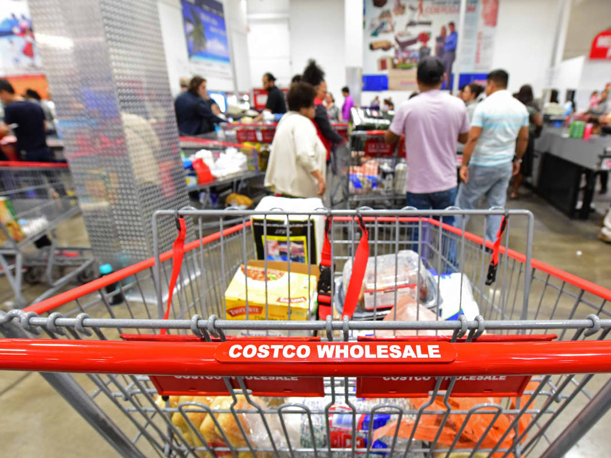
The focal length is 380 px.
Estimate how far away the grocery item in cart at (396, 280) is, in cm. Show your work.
Edge pixels: (343, 285), (434, 279)
Actual size ≈ 35.2 cm
Size in the image = √((434 - 343)² + (285 - 279)²) = 91 px
Distance = focal length × actual size / size in the image = 380 × 35.2 / 91 = 147.0 cm
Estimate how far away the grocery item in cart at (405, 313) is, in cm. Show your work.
Edge pixels: (375, 332), (435, 331)
Actual size ≈ 21.0 cm
Size in the image = √((435 - 375)² + (332 - 331)²) = 60 px
Distance = focal length × actual size / size in the image = 380 × 21.0 / 60 = 133.0 cm
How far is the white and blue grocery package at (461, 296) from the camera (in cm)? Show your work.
Edge pixels: (456, 272), (456, 320)
Actual size ≈ 17.7 cm
Size in the image = 320 - 272 = 48 px
Distance = focal length × actual size / size in the image = 380 × 17.7 / 48 = 140.1 cm
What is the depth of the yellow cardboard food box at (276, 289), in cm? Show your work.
Edge pixels: (226, 290), (316, 290)
Actual size ≈ 32.3 cm
Size in the image = 316 - 226 = 90 px
Distance = focal length × actual size / size in the image = 380 × 32.3 / 90 = 136.4 cm
